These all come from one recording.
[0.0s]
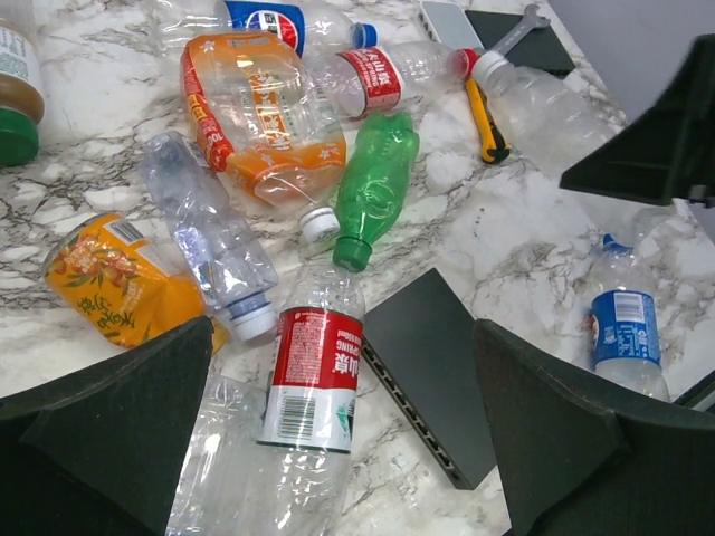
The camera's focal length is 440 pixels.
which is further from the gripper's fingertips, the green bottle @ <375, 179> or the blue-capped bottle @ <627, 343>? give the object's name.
blue-capped bottle

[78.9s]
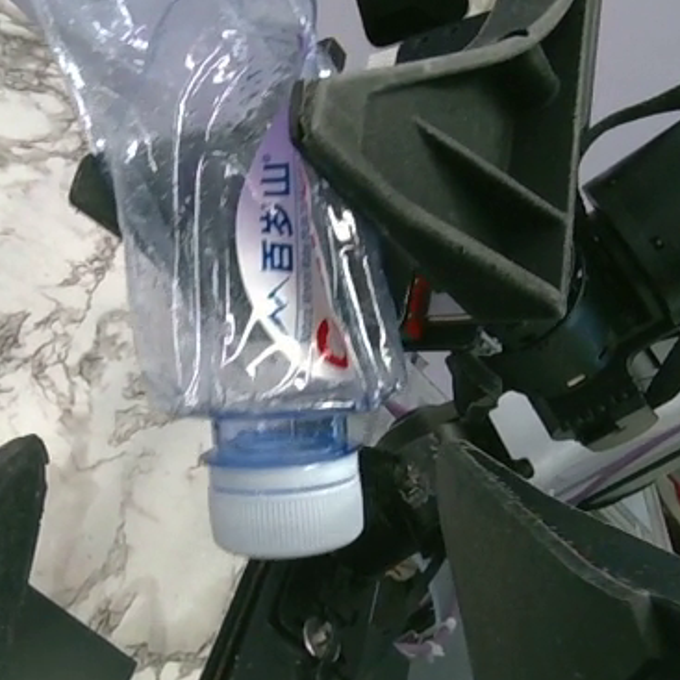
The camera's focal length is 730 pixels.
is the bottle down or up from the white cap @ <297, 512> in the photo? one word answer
up

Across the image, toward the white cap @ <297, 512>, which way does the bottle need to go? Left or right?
right

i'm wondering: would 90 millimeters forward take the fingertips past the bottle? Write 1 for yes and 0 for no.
1

